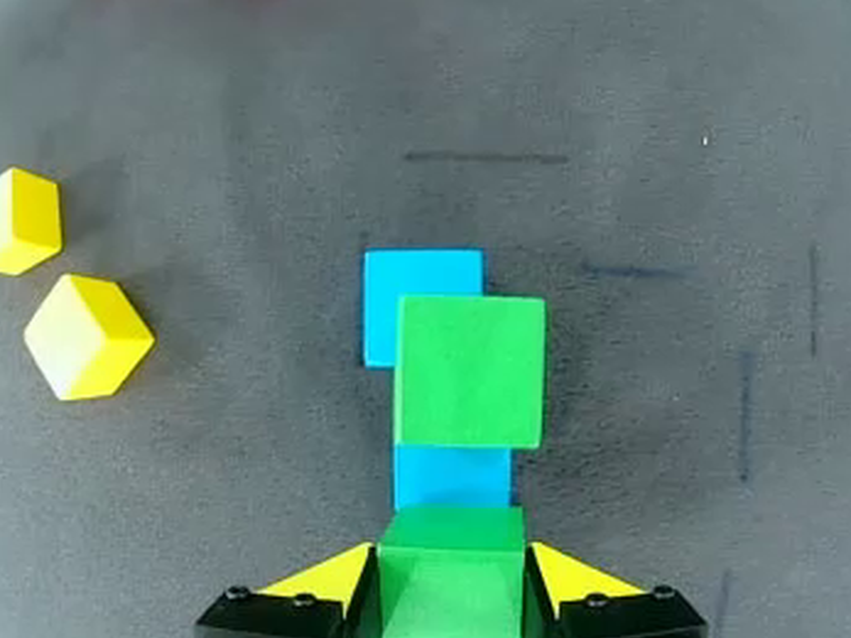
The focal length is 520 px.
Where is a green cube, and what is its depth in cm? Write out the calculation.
Pixel: (472, 354)
Edges: (395, 369), (543, 373)
Apparent span = sqrt((543 - 395)^2 + (373 - 369)^2) = 148 px
True span ≈ 2.9 cm
Distance from the camera = focal length * true span / apparent span = 520 * 2.9 / 148 = 10.2 cm
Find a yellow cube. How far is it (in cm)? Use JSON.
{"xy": [87, 337], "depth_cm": 12.6}
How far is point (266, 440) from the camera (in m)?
0.159
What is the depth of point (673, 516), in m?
0.163
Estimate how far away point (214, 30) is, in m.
0.153
